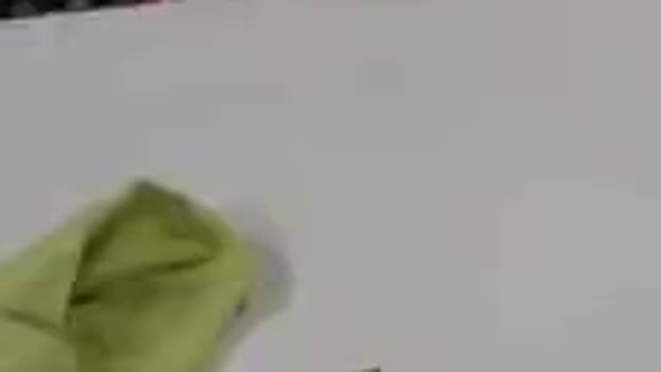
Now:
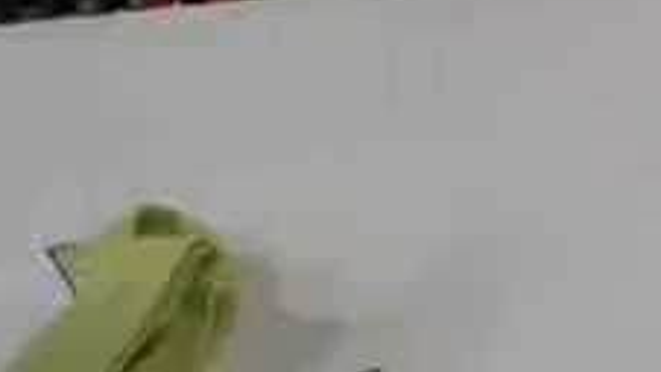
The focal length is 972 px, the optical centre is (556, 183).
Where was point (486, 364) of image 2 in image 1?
[488, 338]
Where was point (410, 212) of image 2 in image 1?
[411, 197]
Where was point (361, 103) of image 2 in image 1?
[359, 94]
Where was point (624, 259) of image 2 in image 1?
[617, 238]
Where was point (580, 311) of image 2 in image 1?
[576, 288]
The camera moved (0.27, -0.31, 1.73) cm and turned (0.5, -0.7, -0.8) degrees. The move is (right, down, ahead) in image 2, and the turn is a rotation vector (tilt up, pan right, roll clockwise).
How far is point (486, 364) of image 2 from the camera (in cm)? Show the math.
Same point in image 1: (488, 338)
Lens distortion: small
With the camera's turn undone = (488, 338) rotated by (-0.5, 0.7, 0.8) degrees = (498, 346)
Disparity in y = 346 - 364 = -18 px
Pixels from centre = 346 - 183 = 163 px
Depth = (focal length · move down - pixels from centre · move ahead) / disparity = (972 · (-0.31) - 163 · 1.73) / (-18) = (-301.32 - 281.99) / (-18) = -583.31 / (-18) = 32.4 cm
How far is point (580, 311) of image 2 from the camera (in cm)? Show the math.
Same point in image 1: (576, 288)
Lens distortion: small
With the camera's turn undone = (576, 288) rotated by (-0.5, 0.7, 0.8) degrees = (586, 297)
Disparity in y = 297 - 311 = -14 px
Pixels from centre = 297 - 183 = 114 px
Depth = (focal length · move down - pixels from centre · move ahead) / disparity = (972 · (-0.31) - 114 · 1.73) / (-14) = (-301.32 - 197.22) / (-14) = -498.54 / (-14) = 35.6 cm
